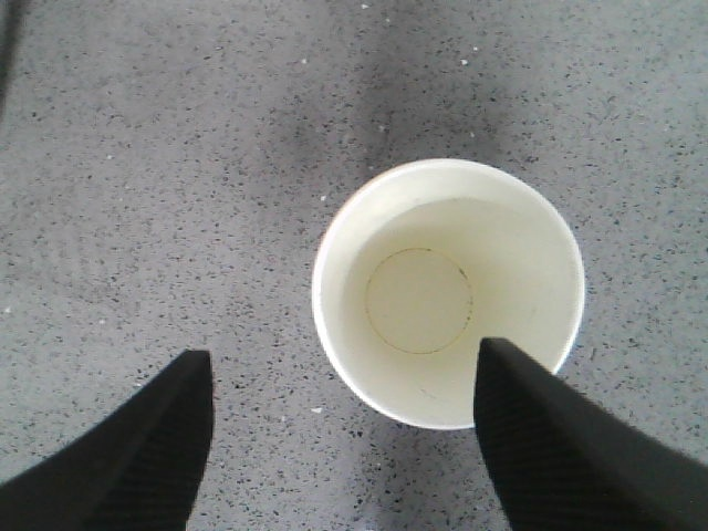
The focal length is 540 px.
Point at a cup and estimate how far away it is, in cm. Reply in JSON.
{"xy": [446, 254], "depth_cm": 30.7}
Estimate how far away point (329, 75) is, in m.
0.335
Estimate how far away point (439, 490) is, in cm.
29.3
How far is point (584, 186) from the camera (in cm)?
31.3
